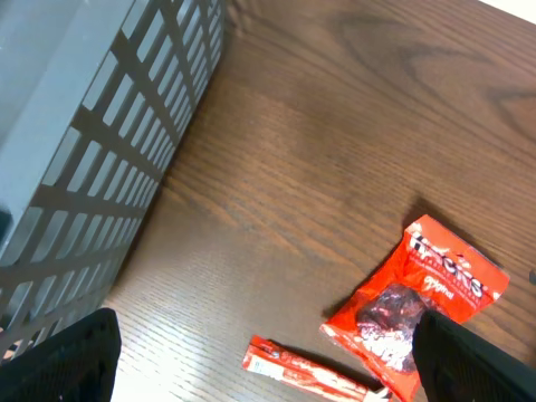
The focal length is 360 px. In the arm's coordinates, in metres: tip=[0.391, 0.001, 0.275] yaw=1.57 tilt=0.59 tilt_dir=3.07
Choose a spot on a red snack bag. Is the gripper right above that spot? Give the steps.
Red snack bag: at (436, 275)
Where the gripper would land: (249, 270)
Gap right in the image ≈ 0.178 m
Gap up in the image ≈ -0.002 m
Image right, in the arm's axes = (cos(yaw), sin(yaw)) = (cos(1.57), sin(1.57)) = (0.001, 1.000)
Image up, in the arm's axes = (-sin(yaw), cos(yaw)) = (-1.000, 0.001)
Move = gap right · image right + gap up · image up = 0.178 · (0.001, 1.000) + (-0.002) · (-1.000, 0.001) = (0.002, 0.178) m
Goal = tip + move = (0.391, 0.001) + (0.002, 0.178) = (0.393, 0.179) m
Length of the move = √(0.002² + 0.178²) = 0.178 m
Lined up (within 0.02 m)? 0.178 ≥ 0.02, so no
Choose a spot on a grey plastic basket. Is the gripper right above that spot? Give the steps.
Grey plastic basket: at (51, 127)
Where the gripper would land: (249, 270)
Gap right in the image ≈ -0.069 m
Gap up in the image ≈ 0.060 m
Image right, in the arm's axes = (cos(yaw), sin(yaw)) = (cos(1.57), sin(1.57)) = (0.001, 1.000)
Image up, in the arm's axes = (-sin(yaw), cos(yaw)) = (-1.000, 0.001)
Move = gap right · image right + gap up · image up = -0.069 · (0.001, 1.000) + 0.060 · (-1.000, 0.001) = (-0.060, -0.069) m
Goal = tip + move = (0.391, 0.001) + (-0.060, -0.069) = (0.331, -0.068) m
Length of the move = √((-0.060)² + (-0.069)²) = 0.091 m
Lined up (within 0.02 m)? 0.091 ≥ 0.02, so no
